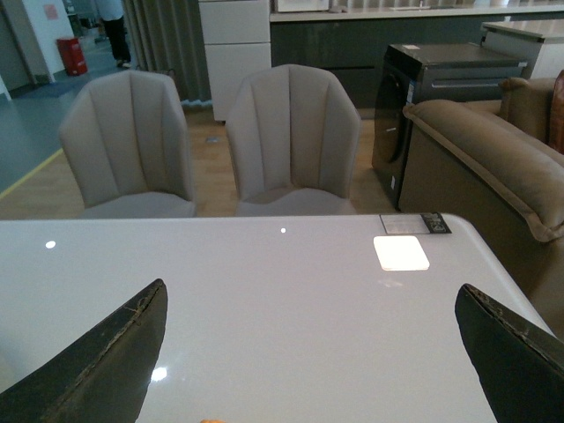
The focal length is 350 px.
Point (463, 300) or point (278, 361): which one is nearer the camera?
=> point (463, 300)
Point (153, 315) or point (68, 396): which one is nearer the camera?
=> point (68, 396)
Point (307, 347) or point (137, 340): which one is nearer the camera?
=> point (137, 340)
Calculate the distance from point (307, 347) to point (68, 396).
=> 47.8 cm
Along the viewing direction, how far away is point (102, 376)?
=> 6.9 cm
Give an estimate of the distance between point (153, 315) and point (102, 376).
=> 2.1 cm
How far apart are point (137, 340) and point (278, 361) in real space, point to point?
=> 44.1 cm
